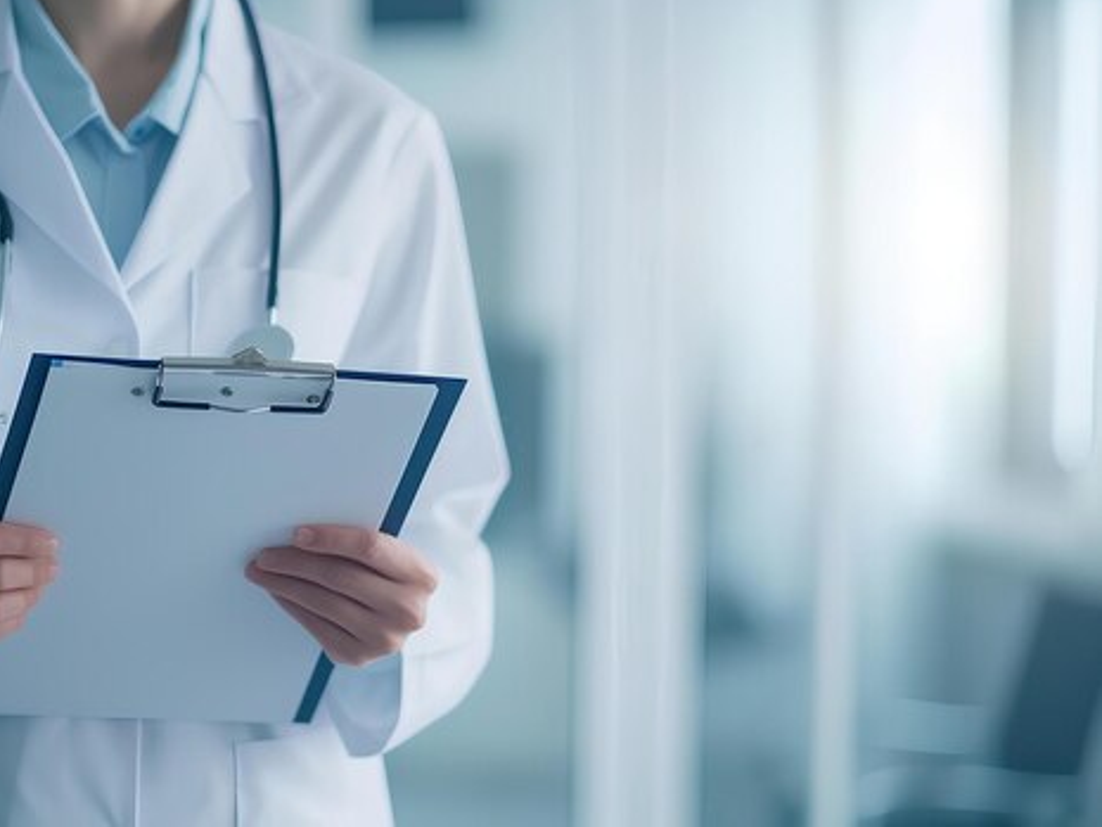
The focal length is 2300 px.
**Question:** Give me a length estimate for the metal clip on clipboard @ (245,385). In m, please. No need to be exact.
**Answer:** 0.1

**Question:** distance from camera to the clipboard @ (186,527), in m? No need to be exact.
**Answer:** 1.3

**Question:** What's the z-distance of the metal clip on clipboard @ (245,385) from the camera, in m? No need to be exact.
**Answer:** 1.2

